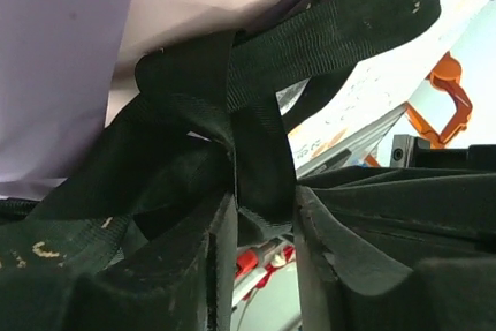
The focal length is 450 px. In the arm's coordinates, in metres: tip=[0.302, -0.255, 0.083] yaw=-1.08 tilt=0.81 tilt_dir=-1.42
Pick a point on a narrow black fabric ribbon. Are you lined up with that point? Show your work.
Narrow black fabric ribbon: pixel (201, 133)
Going straight down, the gripper lands at: (264, 191)
Gap right in the picture ~ -0.007 m
Gap up in the picture ~ 0.025 m
Picture right, in the arm's axes = (cos(yaw), sin(yaw)) = (cos(-1.08), sin(-1.08)) = (0.471, -0.882)
Picture up, in the arm's axes = (-sin(yaw), cos(yaw)) = (0.882, 0.471)
Move = gap right * picture right + gap up * picture up = -0.007 * (0.471, -0.882) + 0.025 * (0.882, 0.471) = (0.019, 0.018) m
New position = tip + move = (0.302, -0.255) + (0.019, 0.018) = (0.321, -0.237) m
Distance to move = sqrt(0.019**2 + 0.018**2) = 0.026 m
Lined up (within 0.02 m)? 0.026 >= 0.02, so no
